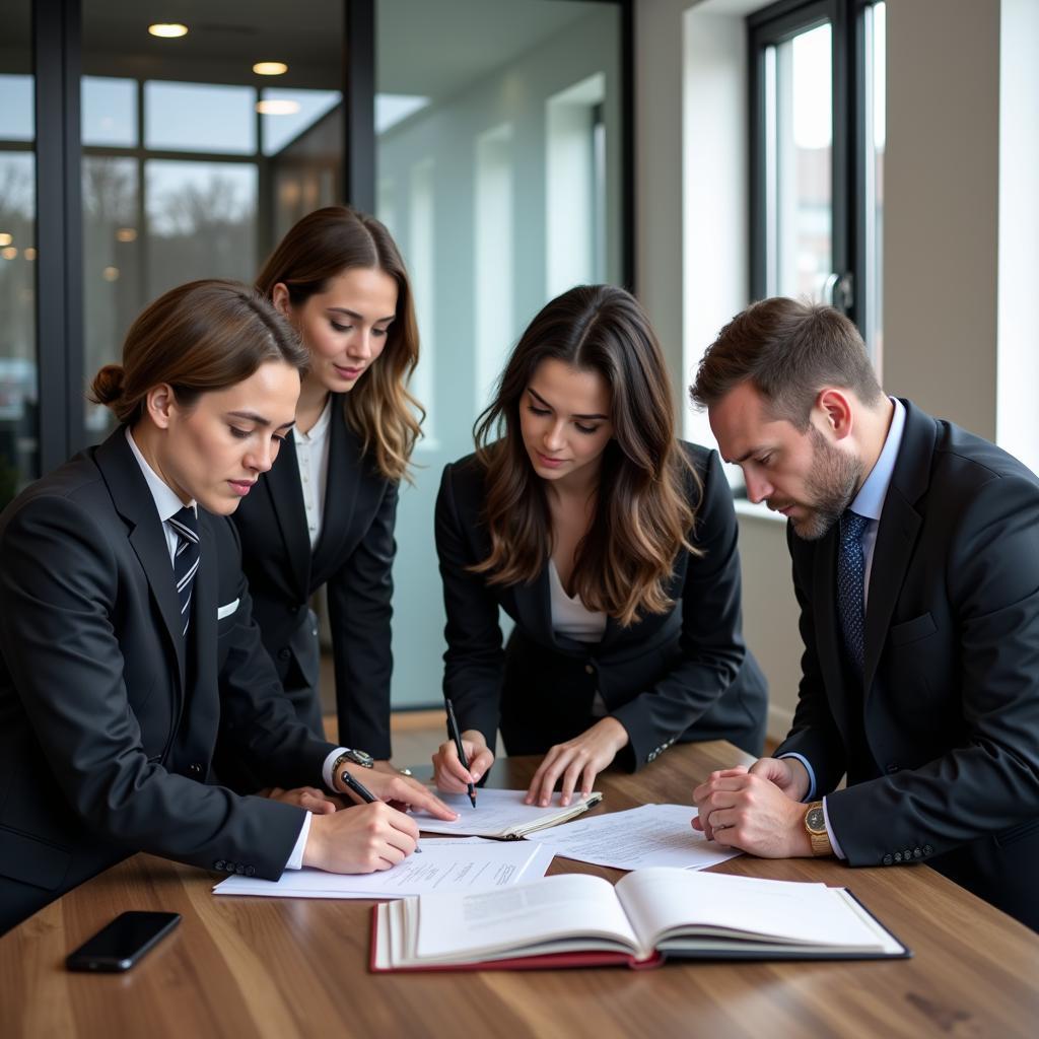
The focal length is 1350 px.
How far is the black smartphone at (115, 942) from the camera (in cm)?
144.3
